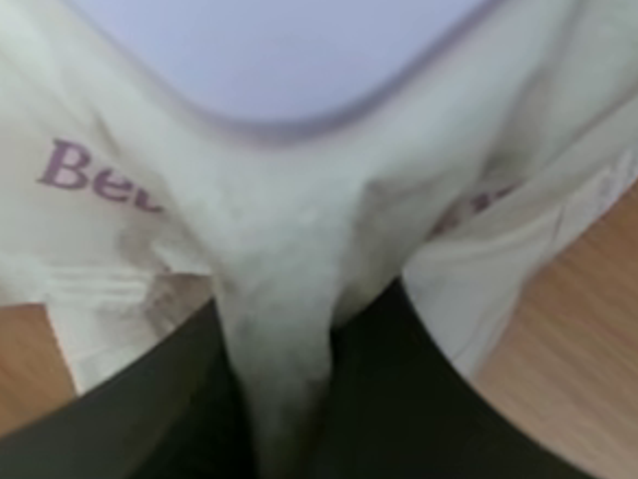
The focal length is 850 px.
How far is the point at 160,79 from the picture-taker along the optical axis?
0.091 m

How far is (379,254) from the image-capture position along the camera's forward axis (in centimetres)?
10.2

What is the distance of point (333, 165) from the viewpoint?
0.093 m

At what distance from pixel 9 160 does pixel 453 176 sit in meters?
0.061

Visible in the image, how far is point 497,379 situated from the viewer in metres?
0.148

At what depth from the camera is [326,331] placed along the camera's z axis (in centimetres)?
9.9

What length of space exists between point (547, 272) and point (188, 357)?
0.256 ft

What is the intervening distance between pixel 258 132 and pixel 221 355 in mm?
25

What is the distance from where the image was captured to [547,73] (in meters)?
0.106

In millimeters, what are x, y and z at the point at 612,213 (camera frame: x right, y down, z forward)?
(55, -5, 154)

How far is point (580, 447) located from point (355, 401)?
7.7 centimetres

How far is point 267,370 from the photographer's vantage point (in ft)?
0.322

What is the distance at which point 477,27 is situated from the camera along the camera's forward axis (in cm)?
9.7

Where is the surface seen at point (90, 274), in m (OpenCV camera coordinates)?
(-0.036, 0.005, 0.141)

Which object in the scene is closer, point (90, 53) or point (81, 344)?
point (90, 53)

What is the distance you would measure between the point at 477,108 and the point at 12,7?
0.183 feet

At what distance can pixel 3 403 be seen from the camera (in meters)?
0.150

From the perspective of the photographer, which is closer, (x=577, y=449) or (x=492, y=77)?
(x=492, y=77)

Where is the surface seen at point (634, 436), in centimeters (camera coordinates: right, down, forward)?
(5.3, 3.3, 14.3)

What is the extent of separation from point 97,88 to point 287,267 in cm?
3.0

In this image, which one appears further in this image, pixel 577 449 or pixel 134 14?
pixel 577 449
